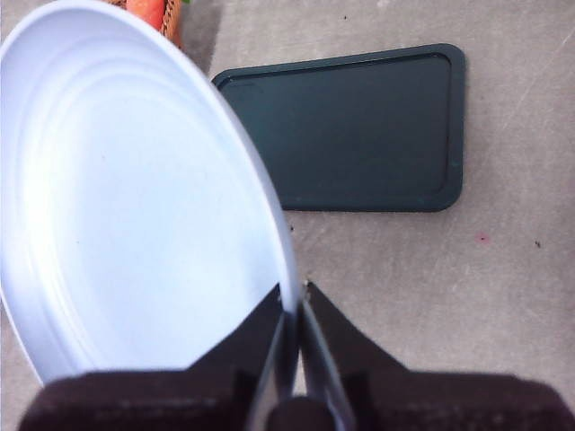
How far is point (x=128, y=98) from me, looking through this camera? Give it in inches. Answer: Roughly 6.4 in from the viewpoint.
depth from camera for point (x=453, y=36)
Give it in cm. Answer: That's 38.8 cm.
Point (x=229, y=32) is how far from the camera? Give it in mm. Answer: Approximately 494 mm.
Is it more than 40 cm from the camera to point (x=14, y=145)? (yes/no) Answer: No
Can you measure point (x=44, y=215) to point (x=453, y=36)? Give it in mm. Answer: About 373 mm, straight-line.
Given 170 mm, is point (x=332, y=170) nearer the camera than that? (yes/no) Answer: No
